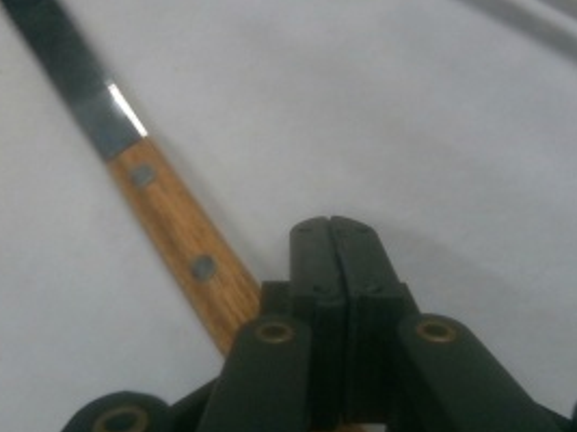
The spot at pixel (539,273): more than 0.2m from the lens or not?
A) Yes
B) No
B)
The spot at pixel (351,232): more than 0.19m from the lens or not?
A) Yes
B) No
B)
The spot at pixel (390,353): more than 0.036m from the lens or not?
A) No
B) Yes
B)
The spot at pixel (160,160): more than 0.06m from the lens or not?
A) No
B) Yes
B)
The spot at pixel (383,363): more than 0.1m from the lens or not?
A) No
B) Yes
A)
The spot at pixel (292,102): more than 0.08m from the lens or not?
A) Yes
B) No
A)
